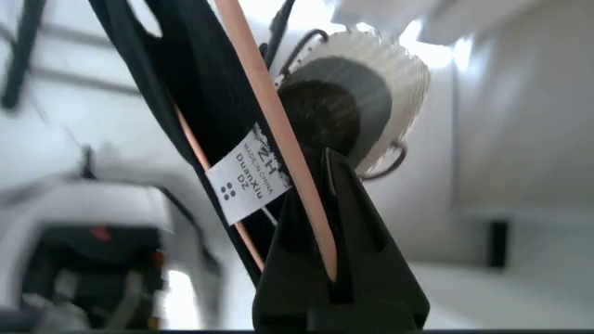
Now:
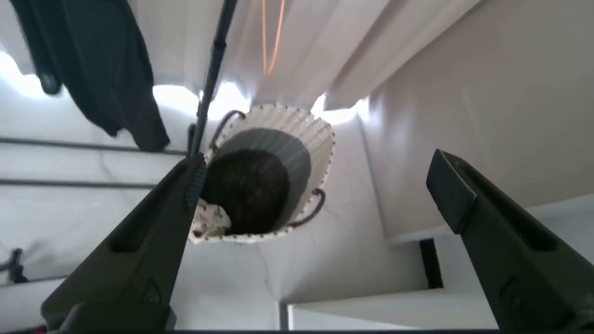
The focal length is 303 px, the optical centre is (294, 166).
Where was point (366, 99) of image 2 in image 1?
[468, 40]
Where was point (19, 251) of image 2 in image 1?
[90, 151]
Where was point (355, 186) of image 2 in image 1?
[432, 142]
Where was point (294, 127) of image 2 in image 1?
[381, 61]
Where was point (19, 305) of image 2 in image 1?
[85, 202]
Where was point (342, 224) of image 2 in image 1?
[407, 182]
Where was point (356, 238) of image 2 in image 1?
[420, 200]
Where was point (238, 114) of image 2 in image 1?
[319, 35]
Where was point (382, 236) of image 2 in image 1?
[450, 202]
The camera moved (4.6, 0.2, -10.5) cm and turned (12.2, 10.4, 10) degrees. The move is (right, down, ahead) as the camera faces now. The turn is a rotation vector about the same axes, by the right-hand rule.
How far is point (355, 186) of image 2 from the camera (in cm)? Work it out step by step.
Match in image 1: (432, 142)
Lens distortion: small
With the camera's turn undone = (432, 142) rotated by (-12.2, -10.4, -10) degrees = (370, 189)
Disparity in x = 370 − 355 = 15 px
Pixels from centre = 370 − 294 = 76 px
Depth = (focal length × move right − pixels from centre × move ahead) / disparity = (303 × 4.6 − 76 × (-10.5)) / 15 = (1393.8 − (-798)) / 15 = 2191.8 / 15 = 146.1 cm
